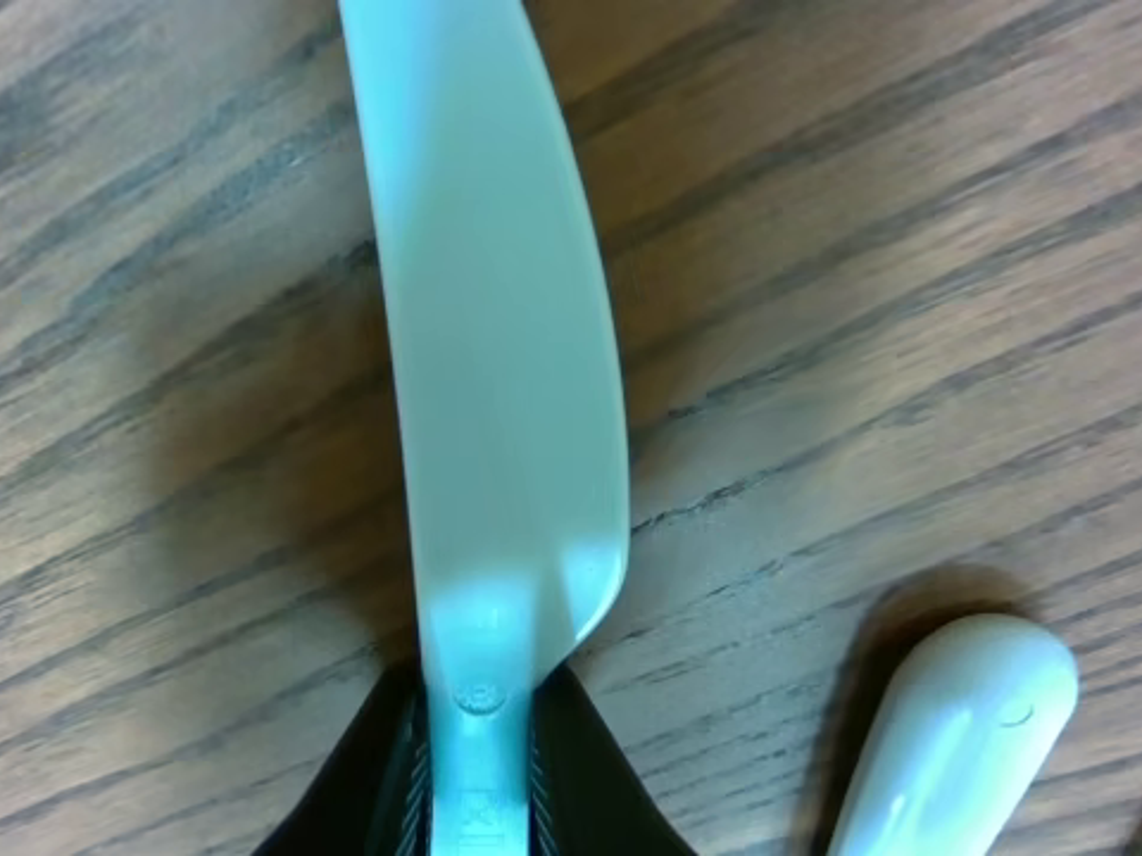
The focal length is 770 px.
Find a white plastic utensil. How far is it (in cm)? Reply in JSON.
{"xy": [507, 369], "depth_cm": 7.2}
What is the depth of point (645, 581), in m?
0.09
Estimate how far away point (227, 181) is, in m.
0.07
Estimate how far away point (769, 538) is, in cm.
8.5
